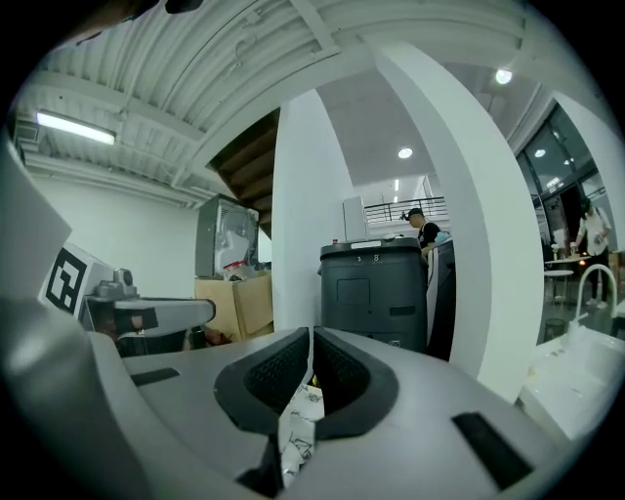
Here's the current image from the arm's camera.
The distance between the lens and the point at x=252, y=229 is 63.7 in.
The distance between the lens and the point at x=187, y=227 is 91.2 in.
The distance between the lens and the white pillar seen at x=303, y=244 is 37.2 in.
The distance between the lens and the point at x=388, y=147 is 152.0 in.
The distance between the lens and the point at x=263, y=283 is 29.9 in.
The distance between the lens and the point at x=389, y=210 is 206.0 in.
